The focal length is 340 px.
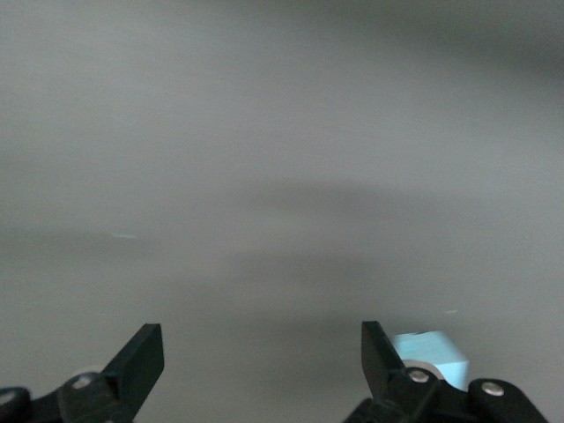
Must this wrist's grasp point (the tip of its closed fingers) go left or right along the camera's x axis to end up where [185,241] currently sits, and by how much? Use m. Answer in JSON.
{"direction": "left", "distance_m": 0.099}

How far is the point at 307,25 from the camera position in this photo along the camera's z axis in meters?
0.334

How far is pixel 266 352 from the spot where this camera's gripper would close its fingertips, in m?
0.284

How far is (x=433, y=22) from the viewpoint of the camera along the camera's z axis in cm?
34.8

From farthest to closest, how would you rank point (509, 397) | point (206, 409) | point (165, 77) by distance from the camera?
point (206, 409) > point (165, 77) > point (509, 397)

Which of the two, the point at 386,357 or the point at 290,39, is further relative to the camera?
the point at 290,39

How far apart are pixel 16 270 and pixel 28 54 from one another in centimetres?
21.8

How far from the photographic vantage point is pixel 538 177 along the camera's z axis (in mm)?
415

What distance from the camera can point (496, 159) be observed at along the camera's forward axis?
15.75 inches

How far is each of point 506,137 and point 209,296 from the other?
0.392 meters

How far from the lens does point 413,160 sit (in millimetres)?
386

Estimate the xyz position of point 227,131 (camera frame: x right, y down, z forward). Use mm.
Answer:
(-58, -86, 351)

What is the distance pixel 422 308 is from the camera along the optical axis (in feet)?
1.451

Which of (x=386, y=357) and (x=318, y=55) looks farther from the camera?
(x=318, y=55)

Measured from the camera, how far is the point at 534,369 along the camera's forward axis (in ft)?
1.643

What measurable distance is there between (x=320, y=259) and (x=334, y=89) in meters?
0.189

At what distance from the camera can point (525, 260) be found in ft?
1.462

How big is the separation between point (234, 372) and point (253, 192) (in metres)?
0.231

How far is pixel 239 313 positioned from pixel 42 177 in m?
0.253

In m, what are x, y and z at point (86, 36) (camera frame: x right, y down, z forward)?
(-0.182, -0.165, 0.312)

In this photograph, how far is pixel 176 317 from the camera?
1.305 ft

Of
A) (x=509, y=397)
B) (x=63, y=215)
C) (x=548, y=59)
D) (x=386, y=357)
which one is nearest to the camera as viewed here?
(x=509, y=397)

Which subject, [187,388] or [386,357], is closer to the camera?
[386,357]

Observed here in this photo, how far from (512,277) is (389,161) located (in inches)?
9.56

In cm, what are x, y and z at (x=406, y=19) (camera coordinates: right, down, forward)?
(12.4, -19.9, 34.4)

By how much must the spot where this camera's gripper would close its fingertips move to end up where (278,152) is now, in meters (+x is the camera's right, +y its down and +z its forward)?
(0.003, -0.128, 0.199)

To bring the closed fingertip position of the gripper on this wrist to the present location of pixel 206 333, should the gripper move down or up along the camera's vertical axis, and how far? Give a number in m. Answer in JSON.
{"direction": "down", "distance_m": 0.079}
